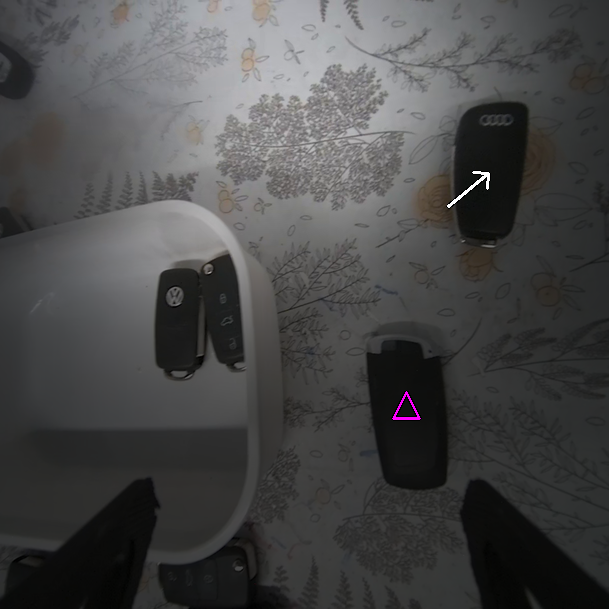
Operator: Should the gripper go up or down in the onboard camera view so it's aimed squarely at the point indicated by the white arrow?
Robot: up
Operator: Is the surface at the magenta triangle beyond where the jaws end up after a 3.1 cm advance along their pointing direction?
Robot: yes
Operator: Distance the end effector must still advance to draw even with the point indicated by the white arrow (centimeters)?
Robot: 12.4 cm
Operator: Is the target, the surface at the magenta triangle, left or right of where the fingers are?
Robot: right
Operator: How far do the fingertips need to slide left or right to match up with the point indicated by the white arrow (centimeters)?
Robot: right 9.2 cm
